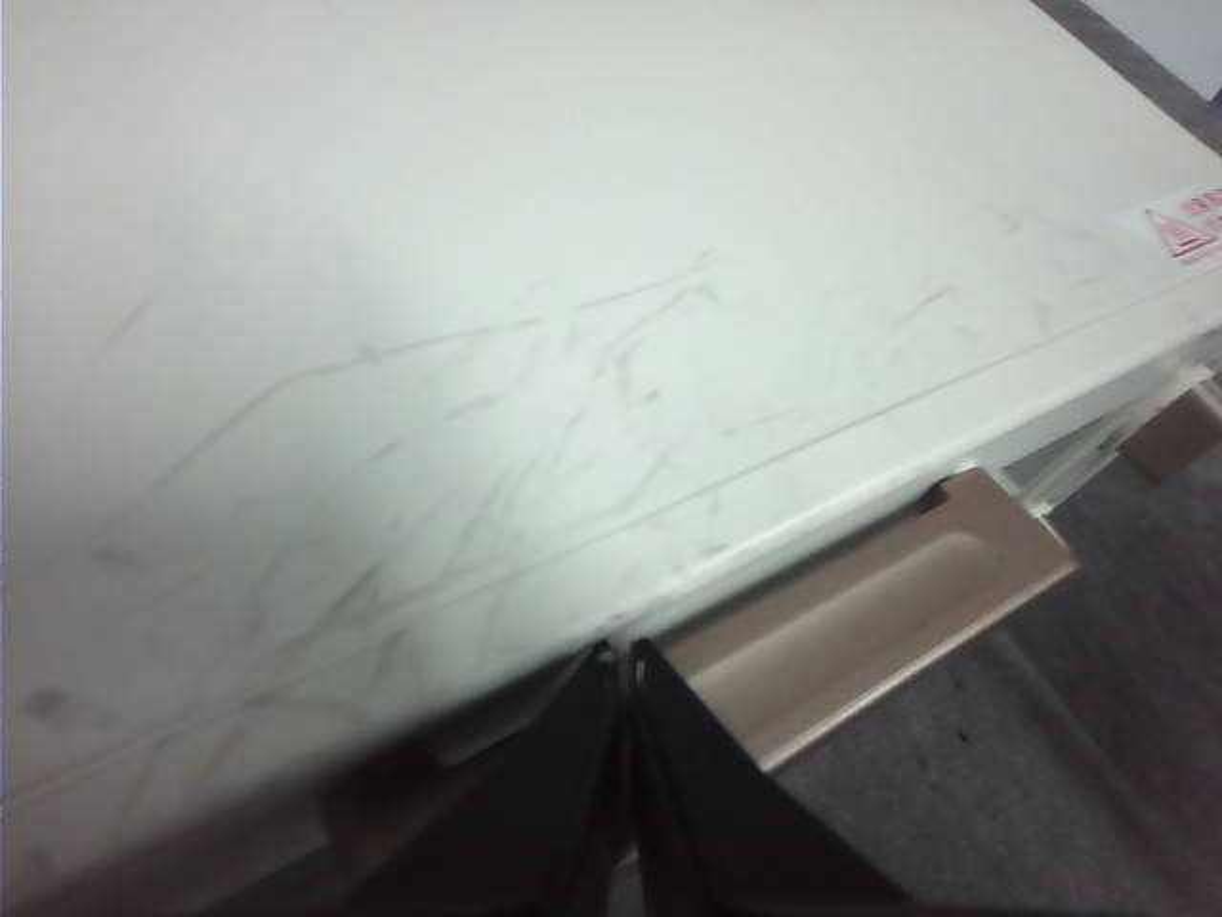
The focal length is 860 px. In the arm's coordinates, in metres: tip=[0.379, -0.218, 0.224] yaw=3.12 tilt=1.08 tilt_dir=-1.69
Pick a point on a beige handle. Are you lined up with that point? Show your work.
Beige handle: at (787, 663)
Going straight down, the gripper lands at: (624, 635)
Gap right in the picture: about 0.027 m
Gap up in the picture: about 0.001 m
Picture right, in the arm's axes = (cos(yaw), sin(yaw)) = (cos(3.12), sin(3.12)) = (-1.000, 0.022)
Picture up, in the arm's axes = (-sin(yaw), cos(yaw)) = (-0.022, -1.000)
Move = gap right * picture right + gap up * picture up = 0.027 * (-1.000, 0.022) + 0.001 * (-0.022, -1.000) = (-0.027, 0.000) m
Goal = tip + move = (0.379, -0.218) + (-0.027, 0.000) = (0.352, -0.218) m
Distance to move = sqrt((-0.027)^2 + 0.000^2) = 0.027 m
Lined up (within 0.02 m)? 0.027 >= 0.02, so no
